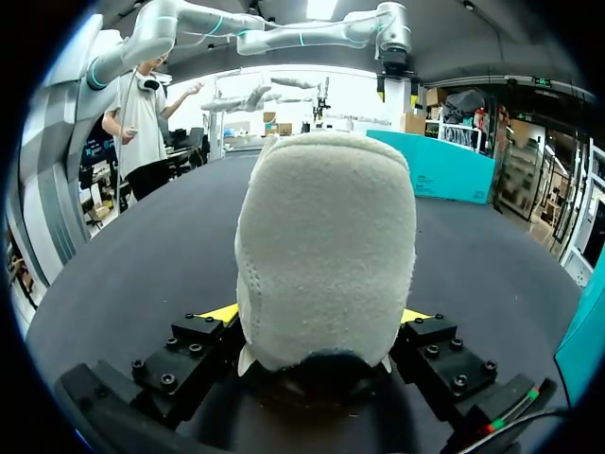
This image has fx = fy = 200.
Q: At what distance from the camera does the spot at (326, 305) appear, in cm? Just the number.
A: 5.6
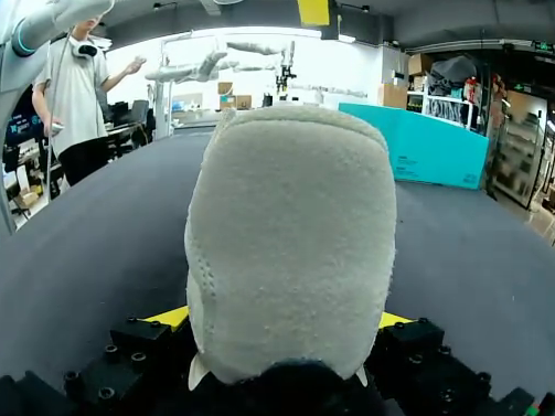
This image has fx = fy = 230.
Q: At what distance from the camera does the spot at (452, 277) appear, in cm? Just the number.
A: 16.5
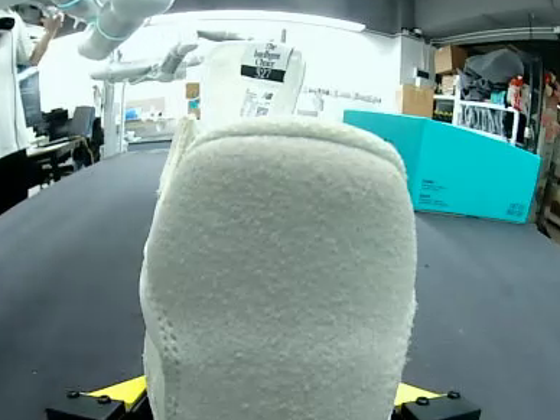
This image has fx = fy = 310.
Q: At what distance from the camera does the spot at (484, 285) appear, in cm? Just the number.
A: 23.6
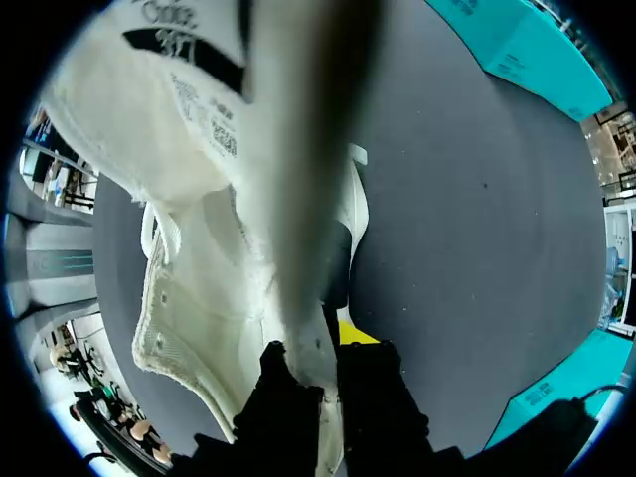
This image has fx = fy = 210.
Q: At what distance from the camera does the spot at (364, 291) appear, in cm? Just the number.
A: 15.1
